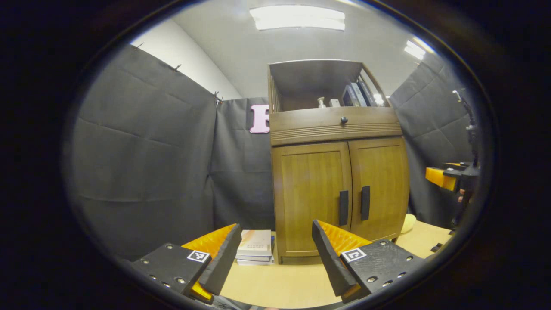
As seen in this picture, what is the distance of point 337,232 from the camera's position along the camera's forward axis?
106mm

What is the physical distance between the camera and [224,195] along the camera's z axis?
112.4 cm

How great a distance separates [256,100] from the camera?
1.34m

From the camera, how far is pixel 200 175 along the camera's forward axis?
102.1cm

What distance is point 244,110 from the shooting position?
1.30m

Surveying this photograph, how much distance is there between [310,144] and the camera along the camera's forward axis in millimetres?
498

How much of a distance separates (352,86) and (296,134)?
61.3cm

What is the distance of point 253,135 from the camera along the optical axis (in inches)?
48.48

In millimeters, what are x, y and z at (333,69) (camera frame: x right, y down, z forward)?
(354, -601, 614)

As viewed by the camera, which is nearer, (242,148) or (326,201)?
(326,201)

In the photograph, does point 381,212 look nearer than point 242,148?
Yes

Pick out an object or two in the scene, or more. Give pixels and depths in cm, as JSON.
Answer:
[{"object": "shoe cabinet", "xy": [340, 189], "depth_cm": 43.9}]

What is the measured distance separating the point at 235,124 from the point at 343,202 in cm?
118.1

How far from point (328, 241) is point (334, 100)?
36.32 inches

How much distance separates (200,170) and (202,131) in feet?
1.35

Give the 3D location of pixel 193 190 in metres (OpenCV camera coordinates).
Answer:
(-0.642, 0.299, 0.914)

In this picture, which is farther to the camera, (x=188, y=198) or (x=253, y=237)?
(x=188, y=198)

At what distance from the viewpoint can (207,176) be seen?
1.10 meters
